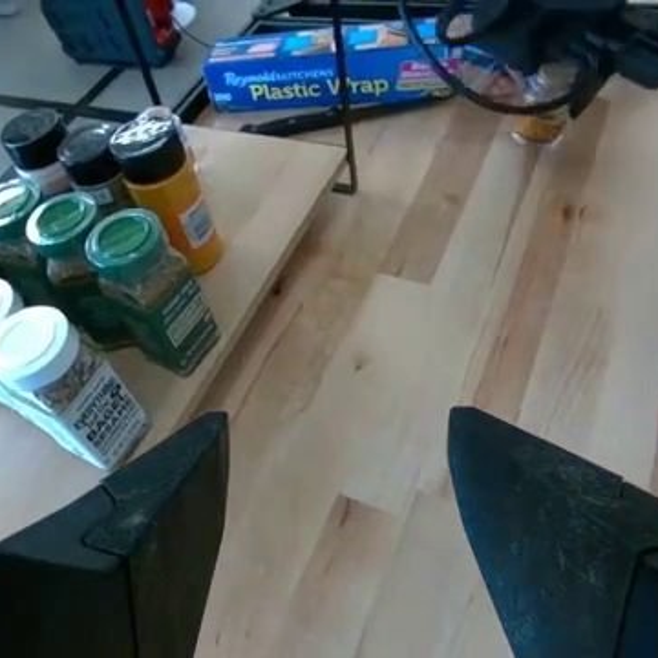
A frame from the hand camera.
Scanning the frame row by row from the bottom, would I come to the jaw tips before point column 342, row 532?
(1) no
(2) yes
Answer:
1
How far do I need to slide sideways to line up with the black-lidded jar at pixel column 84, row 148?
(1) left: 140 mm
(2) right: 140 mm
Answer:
1
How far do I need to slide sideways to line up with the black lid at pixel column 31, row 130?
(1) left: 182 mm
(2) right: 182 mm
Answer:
1
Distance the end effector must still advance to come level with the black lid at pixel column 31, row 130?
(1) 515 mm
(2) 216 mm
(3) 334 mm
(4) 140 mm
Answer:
3
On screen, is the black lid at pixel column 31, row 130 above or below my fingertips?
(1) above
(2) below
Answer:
1
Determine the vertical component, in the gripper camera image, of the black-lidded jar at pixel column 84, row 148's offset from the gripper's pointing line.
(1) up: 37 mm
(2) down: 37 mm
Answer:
1
